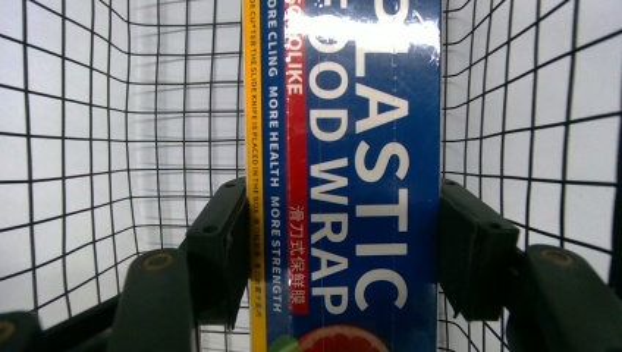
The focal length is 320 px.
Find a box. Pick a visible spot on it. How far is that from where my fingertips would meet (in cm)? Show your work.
Where the fingertips would meet: pixel (335, 200), depth ≈ 11.2 cm
Box: pixel (342, 78), depth ≈ 7.2 cm
Ahead = object depth - fingertip depth = 7.2 - 11.2 = -4.0 cm
Right of the fingertips ≈ -0.2 cm
Down from the fingertips ≈ -3.0 cm
Total distance = √(ahead² + right² + down²) = √((-4.0)² + (-0.2)² + (-3.0)²) = 5.0 cm
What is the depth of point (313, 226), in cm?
7.5
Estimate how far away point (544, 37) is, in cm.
12.4
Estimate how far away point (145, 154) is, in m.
0.150
